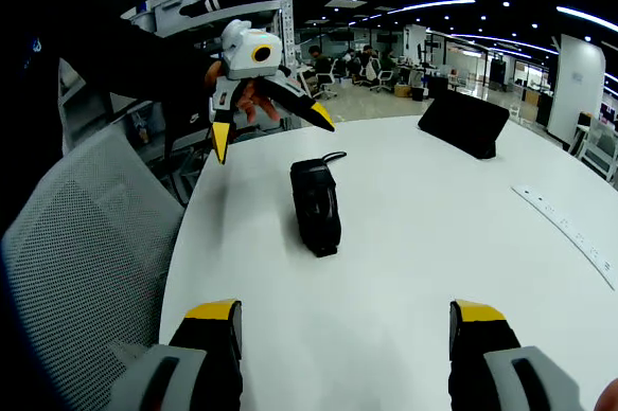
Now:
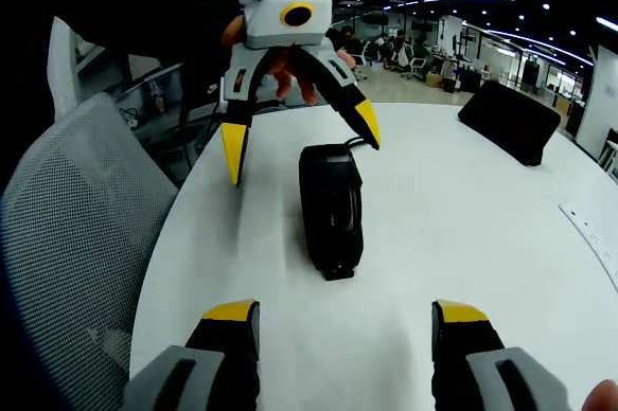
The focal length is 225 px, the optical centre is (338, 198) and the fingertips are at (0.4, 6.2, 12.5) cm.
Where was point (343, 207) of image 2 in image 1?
[325, 201]
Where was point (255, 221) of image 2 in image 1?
[258, 226]
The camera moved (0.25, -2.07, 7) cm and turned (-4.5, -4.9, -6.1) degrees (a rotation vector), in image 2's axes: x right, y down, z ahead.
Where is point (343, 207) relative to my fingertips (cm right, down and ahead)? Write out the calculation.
In image 1: (325, 201)
Lens distortion: small
With the camera's turn undone = (325, 201) rotated by (4.5, 4.9, 6.1) degrees = (345, 183)
Disparity in y = 183 - 207 = -24 px
Pixels from centre = 183 - 198 = -15 px
Depth = (focal length * move down - pixels from centre * move ahead) / disparity = (225 * (-2.07) - (-15) * 7) / (-24) = (-465.75 - (-105)) / (-24) = -360.75 / (-24) = 15.0 cm
Right of the camera = (x - centre x) * depth / focal length = (343 - 338) * 15.0 / 225 = 0.3 cm
Down from the camera = (y - centre y) * depth / focal length = (207 - 198) * 15.0 / 225 = 0.6 cm
From the fingertips = (right, down, depth) - fingertips = (0.3, 0.6, 15.0) - (0.4, 6.2, 12.5) = (-0.1, -5.6, 2.5) cm
Would the fingertips close on that exact spot? no
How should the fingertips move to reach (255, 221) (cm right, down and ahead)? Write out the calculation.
In image 1: (258, 226)
Lens distortion: too large to triangulate
Depth by eye ~ 22.6 cm
Right of the camera ~ -8.7 cm
Down from the camera ~ 2.5 cm
From the fingertips = (right, down, depth) - fingertips = (-8.7, 2.5, 22.6) - (0.4, 6.2, 12.5) = (-9.1, -3.7, 10.1) cm
Would the fingertips close on that exact spot? no
